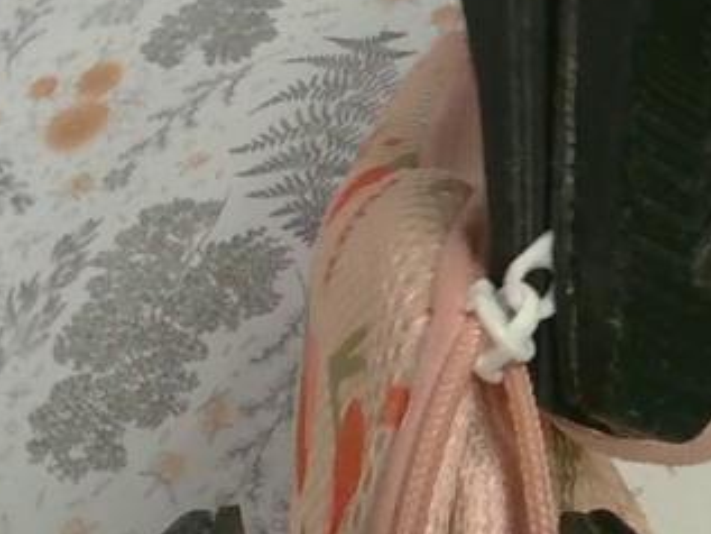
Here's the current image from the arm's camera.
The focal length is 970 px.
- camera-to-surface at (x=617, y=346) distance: 0.09m
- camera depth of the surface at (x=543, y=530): 0.09m
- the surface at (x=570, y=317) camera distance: 0.09m
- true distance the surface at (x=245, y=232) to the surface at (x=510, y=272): 0.38m
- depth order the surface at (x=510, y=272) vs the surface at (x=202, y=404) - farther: the surface at (x=202, y=404)
